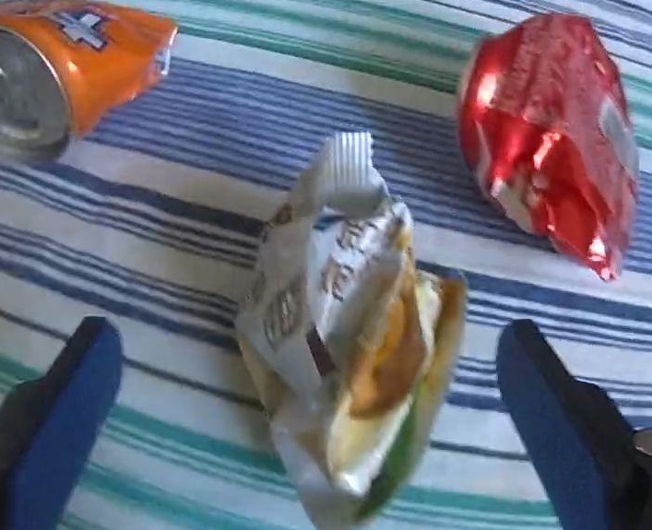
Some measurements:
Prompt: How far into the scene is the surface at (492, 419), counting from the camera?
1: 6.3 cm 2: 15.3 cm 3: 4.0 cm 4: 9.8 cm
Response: 2

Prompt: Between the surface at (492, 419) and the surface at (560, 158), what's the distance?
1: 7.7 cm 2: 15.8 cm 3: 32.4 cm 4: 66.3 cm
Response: 1

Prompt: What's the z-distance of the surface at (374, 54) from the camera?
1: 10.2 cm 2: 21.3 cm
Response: 2

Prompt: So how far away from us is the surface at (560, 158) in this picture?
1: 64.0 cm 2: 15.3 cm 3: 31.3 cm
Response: 2

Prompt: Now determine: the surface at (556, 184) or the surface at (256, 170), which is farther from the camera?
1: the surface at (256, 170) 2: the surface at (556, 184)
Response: 1

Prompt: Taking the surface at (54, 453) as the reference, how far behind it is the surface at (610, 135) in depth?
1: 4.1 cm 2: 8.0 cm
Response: 2

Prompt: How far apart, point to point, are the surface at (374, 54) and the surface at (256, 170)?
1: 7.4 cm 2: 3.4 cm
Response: 1

